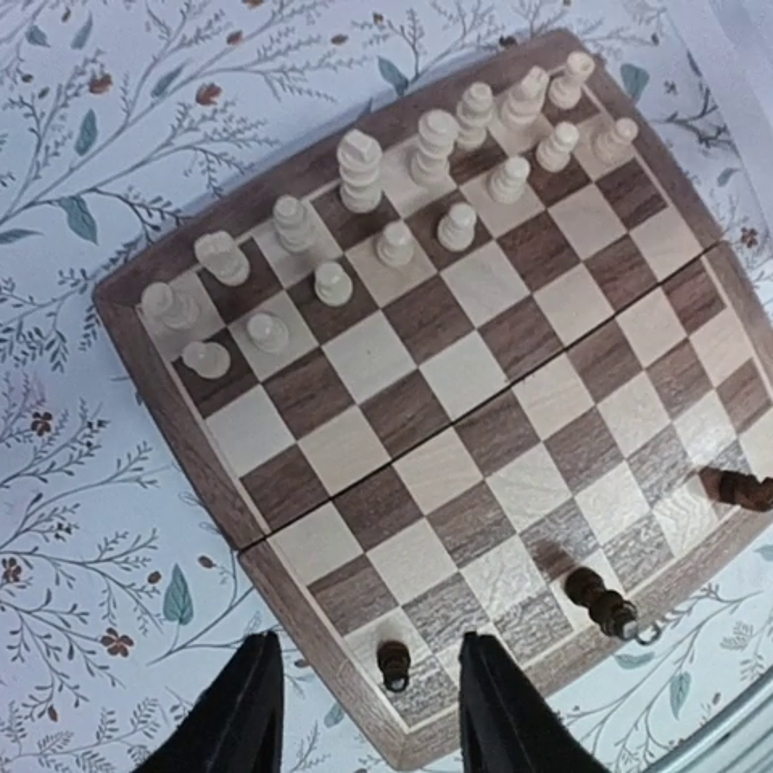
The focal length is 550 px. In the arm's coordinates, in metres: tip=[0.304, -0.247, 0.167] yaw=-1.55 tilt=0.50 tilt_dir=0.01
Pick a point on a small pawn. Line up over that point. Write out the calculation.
Small pawn: pixel (554, 152)
Going straight down, the gripper lands at: (370, 517)
Error right in the picture ≈ 0.085 m
Error up in the picture ≈ 0.163 m
Picture right, in the arm's axes = (cos(yaw), sin(yaw)) = (cos(-1.55), sin(-1.55)) = (0.021, -1.000)
Picture up, in the arm's axes = (-sin(yaw), cos(yaw)) = (1.000, 0.021)
Move = error right × picture right + error up × picture up = 0.085 × (0.021, -1.000) + 0.163 × (1.000, 0.021) = (0.165, -0.082) m
Target = tip + move = (0.304, -0.247) + (0.165, -0.082) = (0.469, -0.329) m
Distance to move = √(0.165² + (-0.082)²) = 0.184 m
Lined up before the move (within 0.02 m)? 0.184 ≥ 0.02, so no
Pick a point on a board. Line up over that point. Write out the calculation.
Board: pixel (519, 403)
Going straight down, the gripper lands at: (370, 517)
Error right in the picture ≈ 0.065 m
Error up in the picture ≈ 0.049 m
Picture right, in the arm's axes = (cos(yaw), sin(yaw)) = (cos(-1.55), sin(-1.55)) = (0.021, -1.000)
Picture up, in the arm's axes = (-sin(yaw), cos(yaw)) = (1.000, 0.021)
Move = error right × picture right + error up × picture up = 0.065 × (0.021, -1.000) + 0.049 × (1.000, 0.021) = (0.050, -0.064) m
Target = tip + move = (0.304, -0.247) + (0.050, -0.064) = (0.354, -0.311) m
Distance to move = √(0.050² + (-0.064)²) = 0.081 m
Lined up before the move (within 0.02 m)? 0.081 ≥ 0.02, so no
